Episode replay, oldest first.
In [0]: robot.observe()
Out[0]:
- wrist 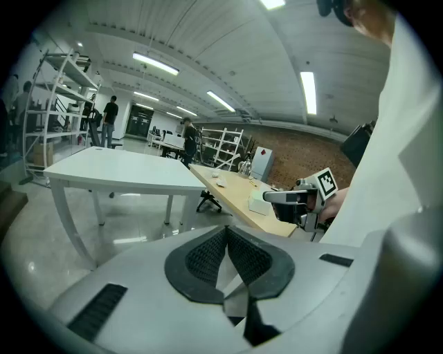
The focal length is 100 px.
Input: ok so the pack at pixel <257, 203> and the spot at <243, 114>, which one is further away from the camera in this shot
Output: spot at <243, 114>
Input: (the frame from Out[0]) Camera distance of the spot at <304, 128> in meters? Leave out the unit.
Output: 2.50
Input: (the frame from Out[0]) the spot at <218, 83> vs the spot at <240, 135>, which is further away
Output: spot at <240, 135>
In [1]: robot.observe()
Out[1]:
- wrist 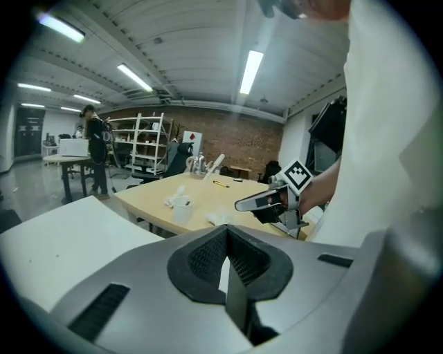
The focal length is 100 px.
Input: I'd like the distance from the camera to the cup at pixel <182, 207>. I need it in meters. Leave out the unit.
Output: 0.30
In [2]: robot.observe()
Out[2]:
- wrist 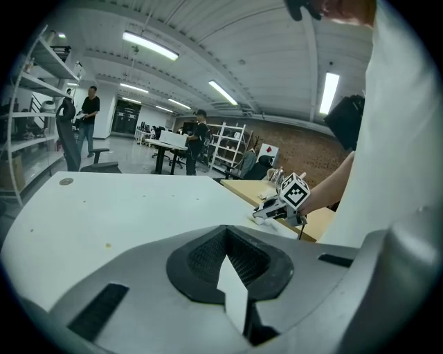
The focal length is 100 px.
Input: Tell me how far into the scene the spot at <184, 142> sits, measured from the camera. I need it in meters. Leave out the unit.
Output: 1.95
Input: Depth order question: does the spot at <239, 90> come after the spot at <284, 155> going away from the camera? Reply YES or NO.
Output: NO
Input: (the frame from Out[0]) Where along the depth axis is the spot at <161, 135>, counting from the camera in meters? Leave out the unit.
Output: 5.57
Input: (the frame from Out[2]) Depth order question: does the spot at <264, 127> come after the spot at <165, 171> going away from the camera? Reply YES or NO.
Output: YES
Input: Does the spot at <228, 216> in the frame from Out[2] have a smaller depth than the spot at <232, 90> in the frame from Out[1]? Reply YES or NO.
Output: YES
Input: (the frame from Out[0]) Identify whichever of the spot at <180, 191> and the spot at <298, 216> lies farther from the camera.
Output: spot at <180, 191>
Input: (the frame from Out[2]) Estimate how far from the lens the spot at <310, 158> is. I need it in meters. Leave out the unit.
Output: 2.66
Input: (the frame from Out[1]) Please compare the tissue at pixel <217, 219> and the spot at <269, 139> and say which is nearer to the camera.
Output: tissue at pixel <217, 219>
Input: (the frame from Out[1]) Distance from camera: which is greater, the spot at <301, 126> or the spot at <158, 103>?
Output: spot at <158, 103>
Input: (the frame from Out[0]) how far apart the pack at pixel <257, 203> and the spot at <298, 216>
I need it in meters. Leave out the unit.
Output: 0.25
